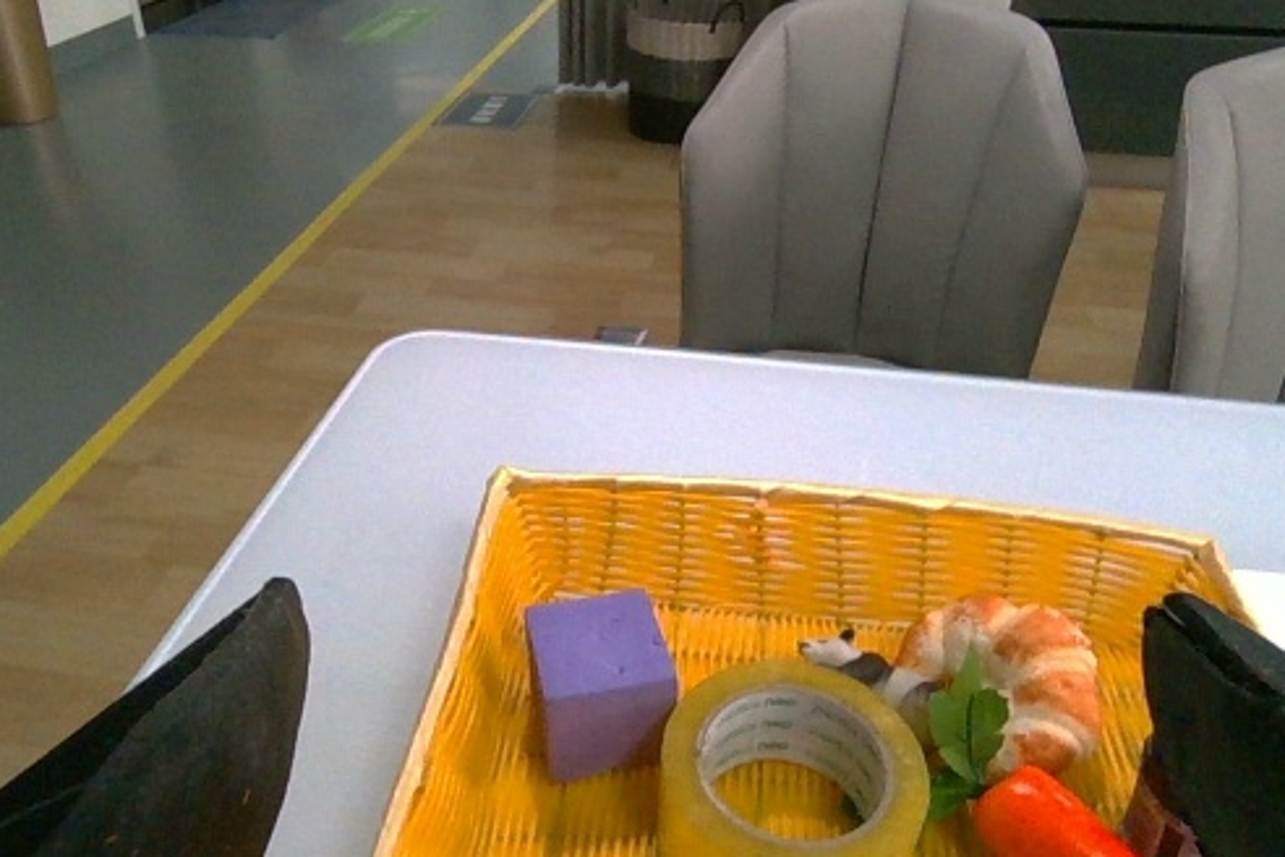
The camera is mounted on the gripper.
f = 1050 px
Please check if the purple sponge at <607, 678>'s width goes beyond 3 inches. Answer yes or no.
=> no
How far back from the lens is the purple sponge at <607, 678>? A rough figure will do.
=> Around 17 inches.
